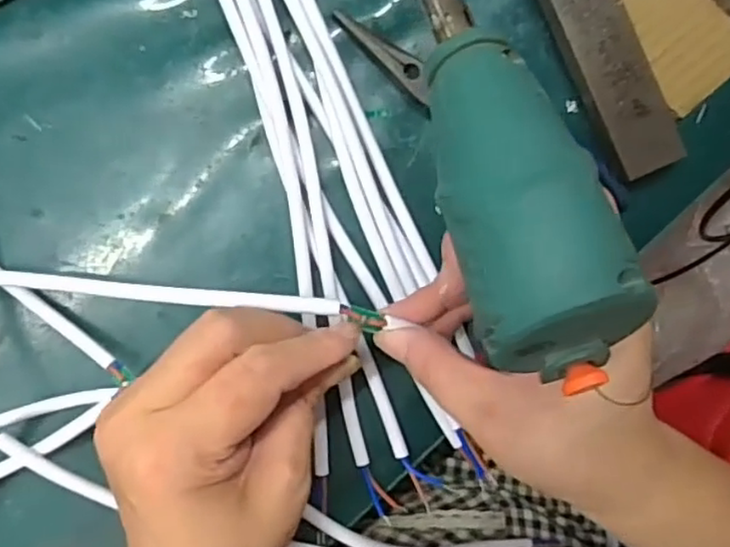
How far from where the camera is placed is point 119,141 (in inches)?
11.80

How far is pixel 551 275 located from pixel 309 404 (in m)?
0.129

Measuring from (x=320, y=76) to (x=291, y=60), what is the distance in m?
0.015

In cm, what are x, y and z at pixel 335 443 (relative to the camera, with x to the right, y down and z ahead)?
(-1.3, 7.7, 30.3)

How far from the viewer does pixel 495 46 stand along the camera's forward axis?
7.06 inches

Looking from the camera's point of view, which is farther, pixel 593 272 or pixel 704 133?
pixel 704 133

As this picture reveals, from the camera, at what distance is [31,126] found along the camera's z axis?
0.300m

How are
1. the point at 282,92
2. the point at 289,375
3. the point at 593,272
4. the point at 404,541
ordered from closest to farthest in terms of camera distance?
the point at 593,272 → the point at 289,375 → the point at 282,92 → the point at 404,541

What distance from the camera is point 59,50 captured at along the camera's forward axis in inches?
11.88

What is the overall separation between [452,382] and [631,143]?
0.142m

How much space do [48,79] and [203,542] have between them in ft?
0.700

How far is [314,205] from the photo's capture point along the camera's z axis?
29.5 centimetres

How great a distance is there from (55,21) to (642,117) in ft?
0.880

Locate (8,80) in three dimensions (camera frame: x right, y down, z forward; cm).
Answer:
(-15.9, -8.7, 30.0)

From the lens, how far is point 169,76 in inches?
11.91

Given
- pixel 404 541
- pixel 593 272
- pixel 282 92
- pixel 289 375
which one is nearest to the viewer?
pixel 593 272

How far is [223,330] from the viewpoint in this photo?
0.230 metres

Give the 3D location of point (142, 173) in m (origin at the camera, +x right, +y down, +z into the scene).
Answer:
(-0.100, -0.045, 0.300)

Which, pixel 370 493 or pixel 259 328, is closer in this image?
pixel 259 328

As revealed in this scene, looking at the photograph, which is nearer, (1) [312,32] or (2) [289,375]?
(2) [289,375]

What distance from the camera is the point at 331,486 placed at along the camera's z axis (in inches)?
11.94

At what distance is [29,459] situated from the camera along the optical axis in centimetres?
27.9

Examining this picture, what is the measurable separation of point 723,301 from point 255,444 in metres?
0.490
